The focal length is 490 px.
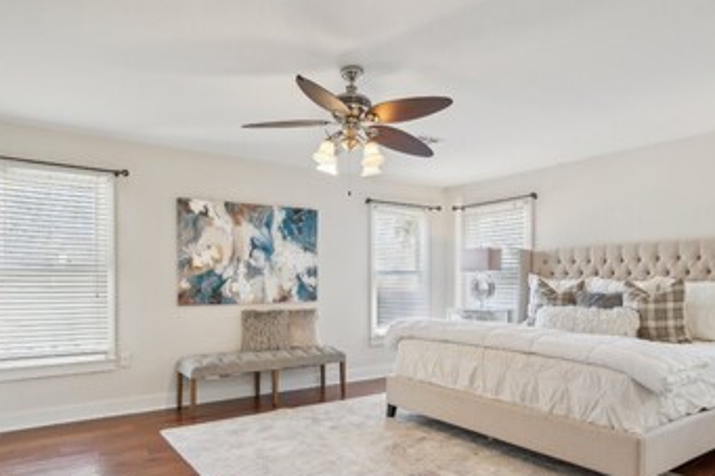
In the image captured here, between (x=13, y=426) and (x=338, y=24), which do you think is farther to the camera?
(x=13, y=426)

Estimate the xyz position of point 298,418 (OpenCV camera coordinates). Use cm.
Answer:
(-51, 156, 406)

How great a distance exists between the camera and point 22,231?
397 cm

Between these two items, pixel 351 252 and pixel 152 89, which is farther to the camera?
pixel 351 252

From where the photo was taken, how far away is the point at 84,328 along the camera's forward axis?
4191 mm

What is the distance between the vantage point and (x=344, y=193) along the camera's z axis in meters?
5.88

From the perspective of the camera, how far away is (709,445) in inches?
121

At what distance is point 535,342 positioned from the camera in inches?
123

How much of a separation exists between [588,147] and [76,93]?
14.4 ft

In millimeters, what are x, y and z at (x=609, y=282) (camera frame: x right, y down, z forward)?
(2204, 417, 4409)

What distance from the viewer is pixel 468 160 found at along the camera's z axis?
17.6 feet

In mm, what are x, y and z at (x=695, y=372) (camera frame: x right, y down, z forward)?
(2074, 847, 3055)

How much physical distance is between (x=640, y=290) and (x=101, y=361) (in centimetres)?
461

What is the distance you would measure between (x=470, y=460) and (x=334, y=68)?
103 inches

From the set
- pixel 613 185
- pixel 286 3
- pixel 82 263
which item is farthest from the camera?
pixel 613 185

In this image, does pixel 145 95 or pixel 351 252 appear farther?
pixel 351 252

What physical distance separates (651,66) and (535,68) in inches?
26.6

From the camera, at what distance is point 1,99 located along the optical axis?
3.53m

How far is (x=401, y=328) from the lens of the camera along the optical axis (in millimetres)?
4071

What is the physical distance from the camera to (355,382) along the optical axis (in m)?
5.66

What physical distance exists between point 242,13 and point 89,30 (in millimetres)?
849

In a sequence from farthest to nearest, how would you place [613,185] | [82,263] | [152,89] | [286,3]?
[613,185]
[82,263]
[152,89]
[286,3]

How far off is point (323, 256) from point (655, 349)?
3484mm
